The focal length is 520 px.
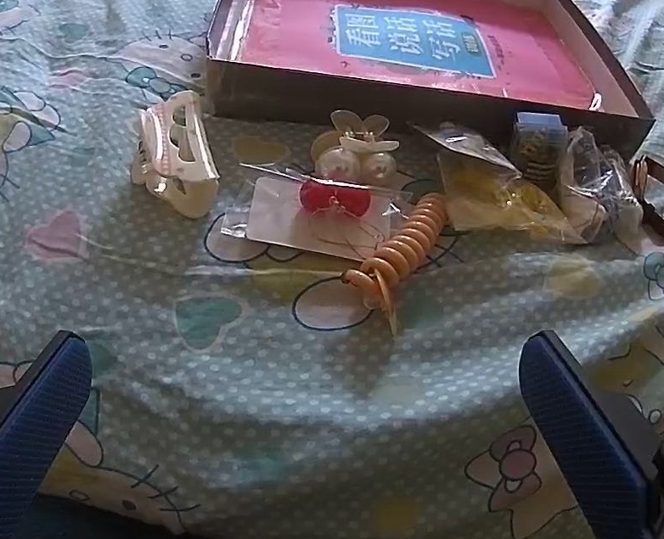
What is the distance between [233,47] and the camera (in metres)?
0.338

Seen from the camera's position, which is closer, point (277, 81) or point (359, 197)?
point (359, 197)

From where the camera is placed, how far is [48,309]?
0.710ft

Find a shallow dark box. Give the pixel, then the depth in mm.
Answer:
(256,96), 287 mm

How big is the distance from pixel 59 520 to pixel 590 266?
287mm

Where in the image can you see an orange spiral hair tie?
(405, 254)

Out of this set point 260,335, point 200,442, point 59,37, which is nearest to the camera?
point 200,442

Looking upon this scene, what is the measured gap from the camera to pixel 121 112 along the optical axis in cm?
28.3

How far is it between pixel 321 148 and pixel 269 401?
140 millimetres

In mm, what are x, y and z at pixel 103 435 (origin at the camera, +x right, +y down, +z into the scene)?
(-96, 74, 201)

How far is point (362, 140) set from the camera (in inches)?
10.62

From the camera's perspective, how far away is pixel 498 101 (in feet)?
0.941

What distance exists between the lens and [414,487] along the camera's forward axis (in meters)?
0.205

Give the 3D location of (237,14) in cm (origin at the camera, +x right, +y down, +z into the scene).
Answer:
(-7.0, -19.1, 35.5)

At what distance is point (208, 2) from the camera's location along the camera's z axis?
14.63 inches

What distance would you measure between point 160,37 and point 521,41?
11.80 inches

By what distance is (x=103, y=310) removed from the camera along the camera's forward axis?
0.728 feet

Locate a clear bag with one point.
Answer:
(498, 197)

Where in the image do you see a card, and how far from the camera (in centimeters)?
(291, 218), 25.2 centimeters

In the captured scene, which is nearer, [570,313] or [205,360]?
[205,360]

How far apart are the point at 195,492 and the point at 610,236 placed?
257 mm
